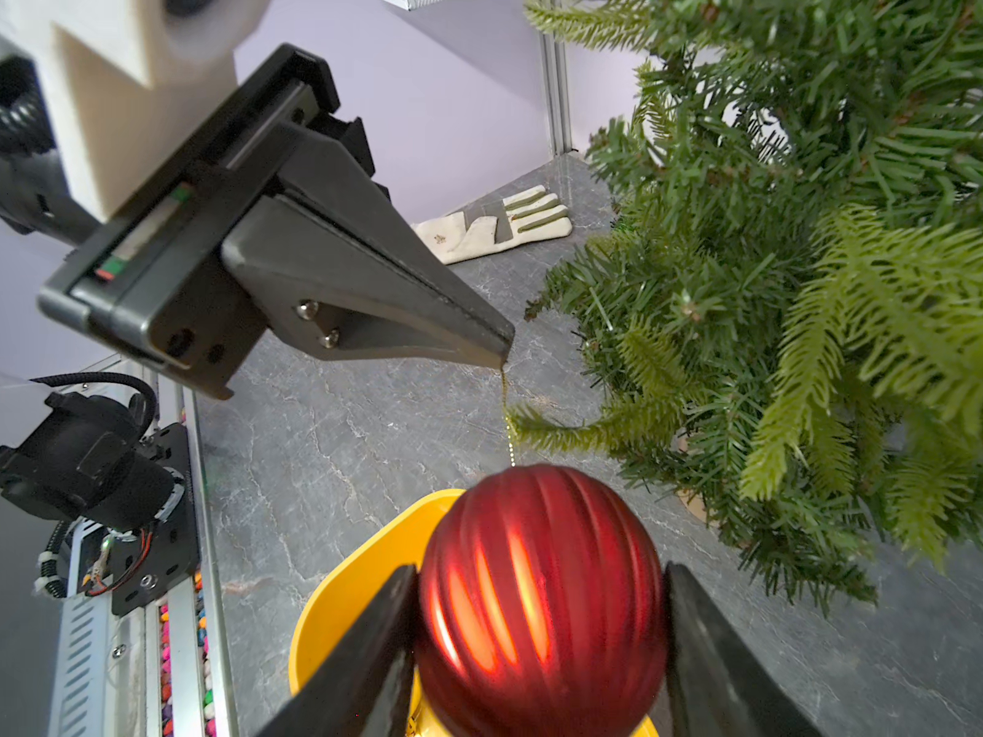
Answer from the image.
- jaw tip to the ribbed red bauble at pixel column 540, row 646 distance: 29 mm
